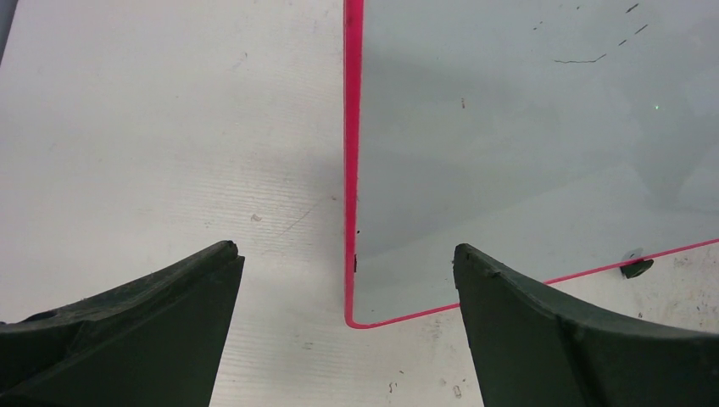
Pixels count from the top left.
**Question:** What's the camera's distance to pixel [273, 175]?
**Answer:** about 33.1cm

**Question:** What's the camera's distance to pixel [540, 310]?
**Answer:** about 7.8cm

**Question:** What's the camera's distance to pixel [116, 165]?
**Answer:** about 31.0cm

**Question:** What's the camera's distance to pixel [323, 256]?
**Answer:** about 32.9cm

**Question:** What's the camera's distance to pixel [99, 225]?
**Answer:** about 30.2cm

**Question:** What's the camera's distance to pixel [301, 71]?
**Answer:** about 34.9cm

**Question:** How far apart, point to point, are pixel [273, 175] and pixel [99, 225]?
**Answer:** about 14.8cm

**Question:** So how far is pixel [301, 71] from pixel [692, 270]?
**Answer:** about 45.8cm

